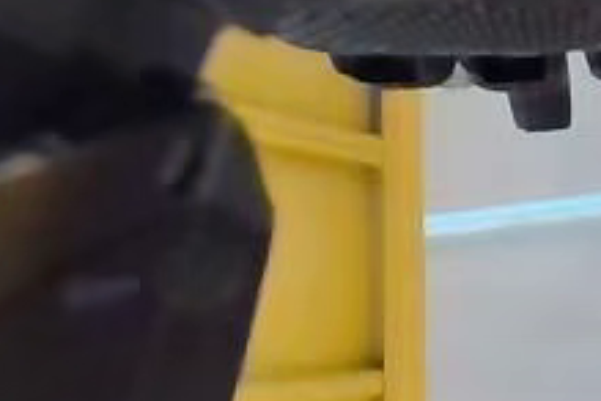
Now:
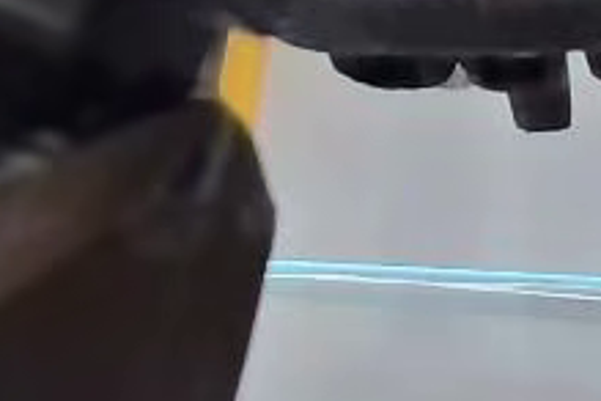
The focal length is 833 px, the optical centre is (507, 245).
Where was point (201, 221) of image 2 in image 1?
on the gripper
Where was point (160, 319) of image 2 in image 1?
on the gripper
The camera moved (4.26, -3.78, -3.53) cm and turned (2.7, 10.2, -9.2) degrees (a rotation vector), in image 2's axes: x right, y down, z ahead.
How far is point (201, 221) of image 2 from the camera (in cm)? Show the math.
Same point in image 1: it moves with the camera, so can't triangulate
Estimated depth ~ 6.2 cm
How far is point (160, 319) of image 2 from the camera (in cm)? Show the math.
Same point in image 1: it moves with the camera, so can't triangulate
Estimated depth ~ 6.2 cm
